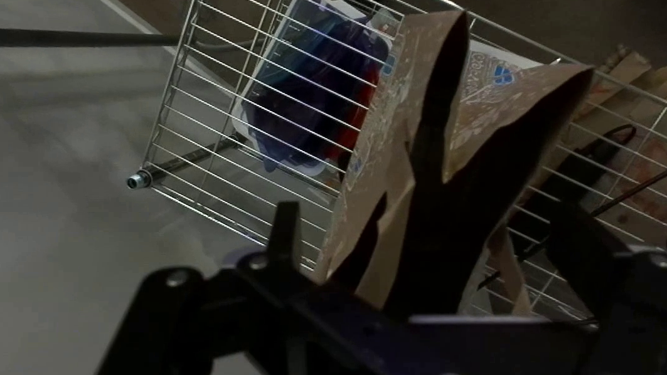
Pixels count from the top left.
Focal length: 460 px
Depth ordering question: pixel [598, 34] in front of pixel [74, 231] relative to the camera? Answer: no
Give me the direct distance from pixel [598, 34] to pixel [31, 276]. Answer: Approximately 157.2 cm.
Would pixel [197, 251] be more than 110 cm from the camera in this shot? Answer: no
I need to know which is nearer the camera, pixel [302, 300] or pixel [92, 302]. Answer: The closer one is pixel [302, 300].
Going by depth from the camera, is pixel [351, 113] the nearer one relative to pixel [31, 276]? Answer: no
